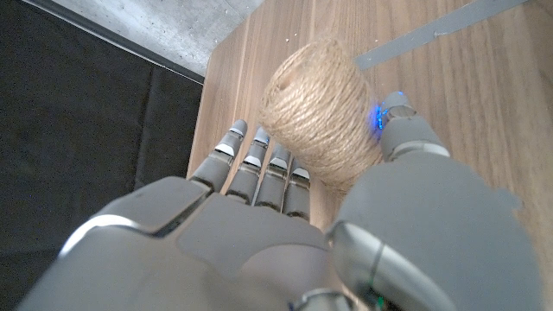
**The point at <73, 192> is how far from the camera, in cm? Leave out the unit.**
33.4

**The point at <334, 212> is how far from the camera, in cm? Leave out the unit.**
19.0

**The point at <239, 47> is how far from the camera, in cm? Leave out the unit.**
41.1

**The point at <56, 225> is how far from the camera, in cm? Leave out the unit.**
31.4

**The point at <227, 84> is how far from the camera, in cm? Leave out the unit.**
41.1

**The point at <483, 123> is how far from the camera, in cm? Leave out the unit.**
13.3

